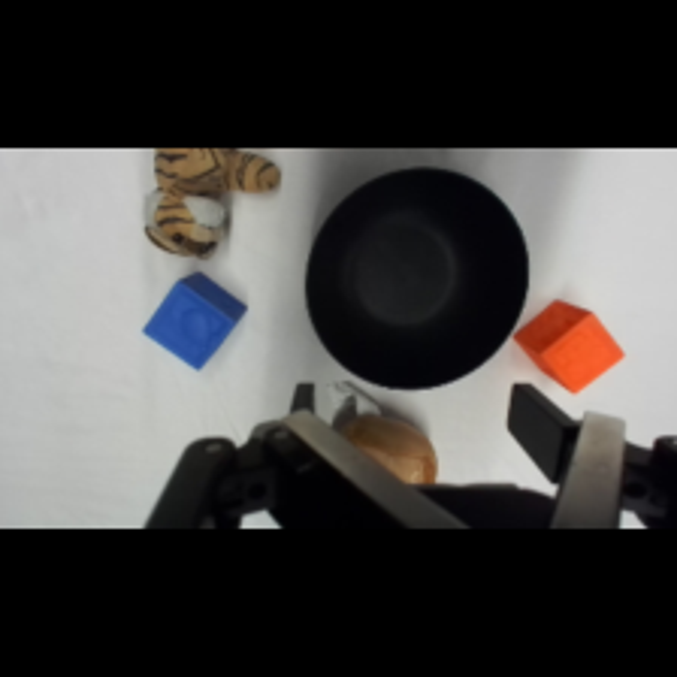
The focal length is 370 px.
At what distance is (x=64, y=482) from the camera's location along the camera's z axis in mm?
392

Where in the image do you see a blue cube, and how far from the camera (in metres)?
(194, 321), 0.292 metres

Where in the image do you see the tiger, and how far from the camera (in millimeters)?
[200, 197], 271 millimeters

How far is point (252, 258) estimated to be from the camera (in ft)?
1.084

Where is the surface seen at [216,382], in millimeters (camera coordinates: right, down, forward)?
(-123, 39, 365)

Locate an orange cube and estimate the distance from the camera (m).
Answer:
(569,346), 0.318 m

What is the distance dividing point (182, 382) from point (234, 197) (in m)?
0.183

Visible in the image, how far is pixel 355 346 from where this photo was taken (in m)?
0.323

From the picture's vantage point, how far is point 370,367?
0.315 m

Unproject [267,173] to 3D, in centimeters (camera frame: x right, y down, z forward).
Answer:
(-5.6, -13.3, 28.5)

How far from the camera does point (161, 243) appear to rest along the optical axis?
27.6 centimetres

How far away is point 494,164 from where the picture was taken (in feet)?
1.037

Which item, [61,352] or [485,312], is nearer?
[485,312]

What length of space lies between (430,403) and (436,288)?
12.1cm

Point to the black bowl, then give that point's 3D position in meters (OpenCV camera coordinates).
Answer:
(418,276), at (0.073, -0.062, 0.338)

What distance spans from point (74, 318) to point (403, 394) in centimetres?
32.4

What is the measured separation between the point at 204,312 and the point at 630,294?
39.7 cm

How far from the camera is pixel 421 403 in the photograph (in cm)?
38.1

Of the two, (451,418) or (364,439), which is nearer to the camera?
(364,439)

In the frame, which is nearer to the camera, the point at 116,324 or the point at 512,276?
the point at 512,276

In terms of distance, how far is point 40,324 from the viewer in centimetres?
34.0
